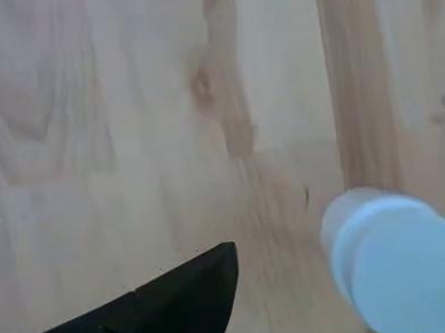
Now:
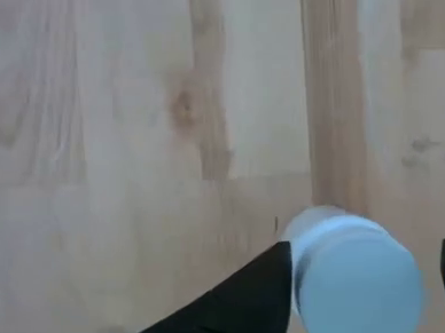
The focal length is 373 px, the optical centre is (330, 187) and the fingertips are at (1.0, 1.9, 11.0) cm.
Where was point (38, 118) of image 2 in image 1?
[64, 111]
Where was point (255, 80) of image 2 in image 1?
[271, 49]
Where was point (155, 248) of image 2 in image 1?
[189, 228]
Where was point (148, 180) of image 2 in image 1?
[175, 161]
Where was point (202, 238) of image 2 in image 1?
[234, 214]
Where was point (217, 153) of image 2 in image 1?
[240, 128]
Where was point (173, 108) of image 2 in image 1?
[192, 86]
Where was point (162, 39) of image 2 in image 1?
[174, 18]
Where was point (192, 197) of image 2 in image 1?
[220, 174]
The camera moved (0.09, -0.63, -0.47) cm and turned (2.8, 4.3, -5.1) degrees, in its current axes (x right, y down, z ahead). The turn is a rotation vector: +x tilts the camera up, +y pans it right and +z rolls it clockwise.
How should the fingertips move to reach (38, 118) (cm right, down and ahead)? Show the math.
Match in image 1: (64, 111)
Lens distortion: small
Without the rotation = (64, 111) rotated by (-2.8, -4.3, 5.1) degrees = (30, 100)
Shift in y = 100 − 118 = -18 px
Pixels from centre = 100 − 187 = -87 px
Depth = (focal length × move down − pixels from centre × move ahead) / shift = (373 × (-0.63) − (-87) × (-0.47)) / (-18) = (-234.99 − 40.89) / (-18) = -275.88 / (-18) = 15.3 cm
Right of the camera ≈ -12.2 cm
Down from the camera ≈ -2.9 cm
From the fingertips = (right, down, depth) − fingertips = (-12.2, -2.9, 15.3) − (1.0, 1.9, 11.0) = (-13.2, -4.8, 4.3) cm
Would the fingertips close on that exact spot? no
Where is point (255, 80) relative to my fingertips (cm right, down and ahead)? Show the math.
Match in image 1: (271, 49)
Lens distortion: small
Without the rotation = (271, 49) rotated by (-2.8, -4.3, 5.1) degrees = (255, 62)
Shift in y = 62 − 80 = -18 px
Pixels from centre = 62 − 187 = -125 px
Depth = (focal length × move down − pixels from centre × move ahead) / shift = (373 × (-0.63) − (-125) × (-0.47)) / (-18) = (-234.99 − 58.75) / (-18) = -293.74 / (-18) = 16.3 cm
Right of the camera = (x − centre x) × depth / focal length = (255 − 330) × 16.3 / 373 = -3.3 cm
Down from the camera = (y − centre y) × depth / focal length = (80 − 187) × 16.3 / 373 = -4.7 cm
From the fingertips = (right, down, depth) − fingertips = (-3.3, -4.7, 16.3) − (1.0, 1.9, 11.0) = (-4.3, -6.6, 5.3) cm
Would the fingertips close on that exact spot? no
